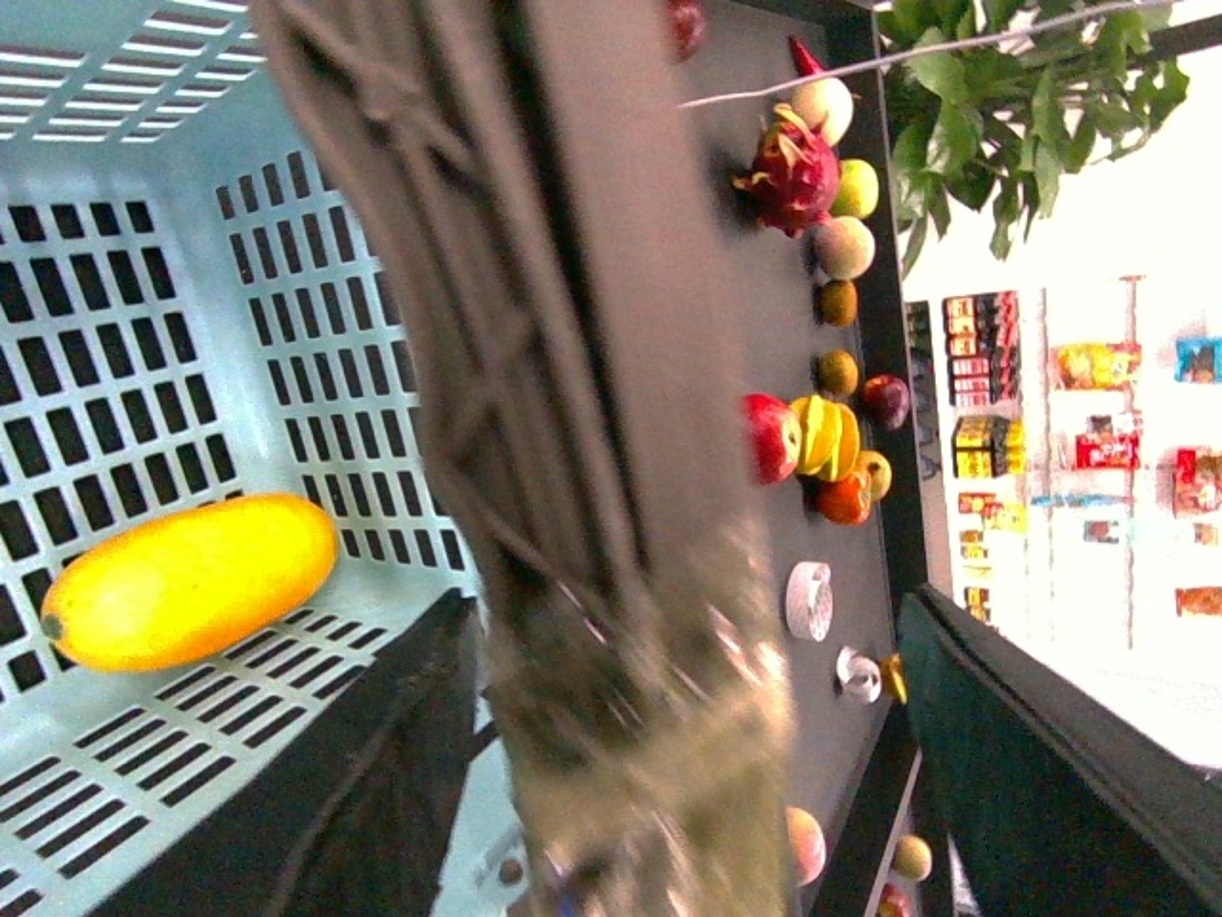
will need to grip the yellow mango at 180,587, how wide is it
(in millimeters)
55 millimeters
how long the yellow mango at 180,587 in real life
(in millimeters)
111 millimeters
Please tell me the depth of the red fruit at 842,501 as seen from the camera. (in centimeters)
104.6 centimeters
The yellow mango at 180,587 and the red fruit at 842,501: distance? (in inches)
35.7 inches
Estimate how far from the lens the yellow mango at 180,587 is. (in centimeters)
27.5 centimeters
